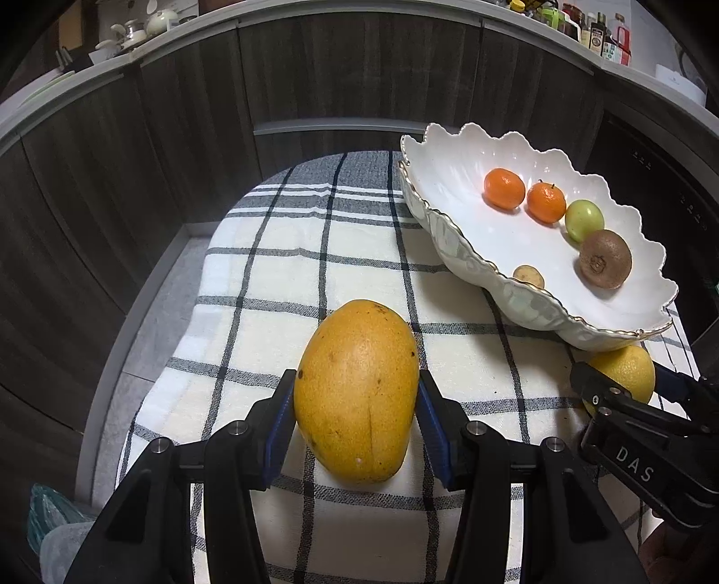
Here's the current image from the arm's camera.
**What depth would a depth sensor at the camera report for the mango at pixel column 357, row 391? Report lengths in mm. Number only.**
88

**Does the spot at column 380, row 490 appear deeper in the image than the spot at column 129, row 211?**
no

**Would the spot at column 483, row 373 be farther from the viewpoint than the spot at column 161, row 290?**
no

**Verify: the spot at column 237, row 279 has smaller depth from the camera than the spot at column 468, row 120.**
yes

**Report the depth value at the spot at column 350, row 327. Report lengths in mm. Number only.**
100

**Distance from the spot at column 350, row 327 to the mango at pixel column 357, row 391? Report lengths in mm. Number only.**
24

**Measure how far the spot at column 237, row 279 and the spot at column 129, row 211 are from each other. Report lengths in mm. Number only.**
768

